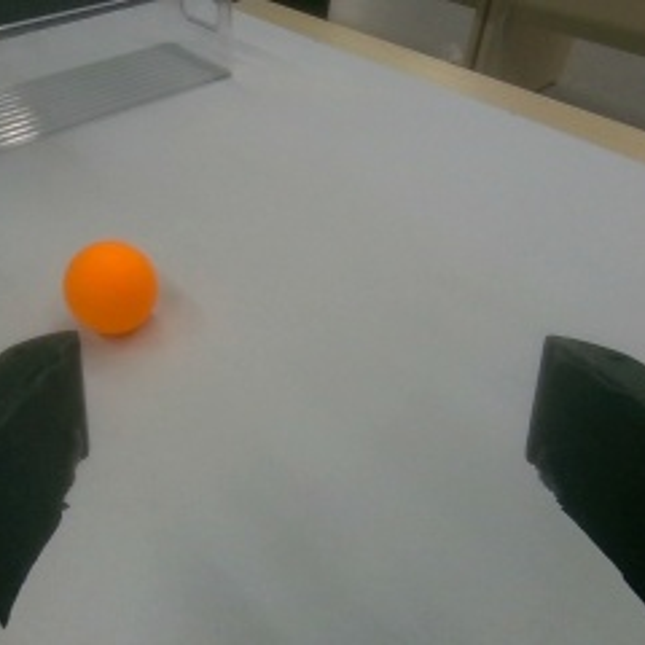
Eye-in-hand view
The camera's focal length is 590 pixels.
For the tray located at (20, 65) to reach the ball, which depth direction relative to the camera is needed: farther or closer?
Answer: Closer.
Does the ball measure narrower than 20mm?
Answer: No.
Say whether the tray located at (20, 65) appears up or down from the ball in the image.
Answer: Up.
